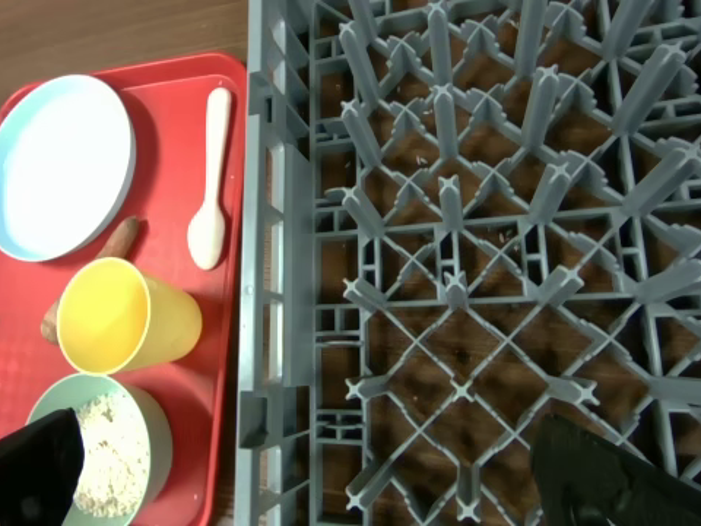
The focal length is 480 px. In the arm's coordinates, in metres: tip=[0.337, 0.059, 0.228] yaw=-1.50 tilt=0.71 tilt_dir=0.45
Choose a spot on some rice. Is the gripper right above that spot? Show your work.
Rice: at (114, 474)
Spot straight below the gripper: (415, 390)
Gap right in the picture ≈ -0.229 m
Gap up in the picture ≈ -0.067 m
Picture right, in the arm's axes = (cos(yaw), sin(yaw)) = (cos(-1.50), sin(-1.50)) = (0.071, -0.997)
Picture up, in the arm's axes = (-sin(yaw), cos(yaw)) = (0.997, 0.071)
Move = gap right * picture right + gap up * picture up = -0.229 * (0.071, -0.997) + (-0.067) * (0.997, 0.071) = (-0.083, 0.224) m
New position = tip + move = (0.337, 0.059) + (-0.083, 0.224) = (0.254, 0.283) m
Distance to move = sqrt((-0.083)^2 + 0.224^2) = 0.239 m
Lined up (within 0.02 m)? 0.239 >= 0.02, so no
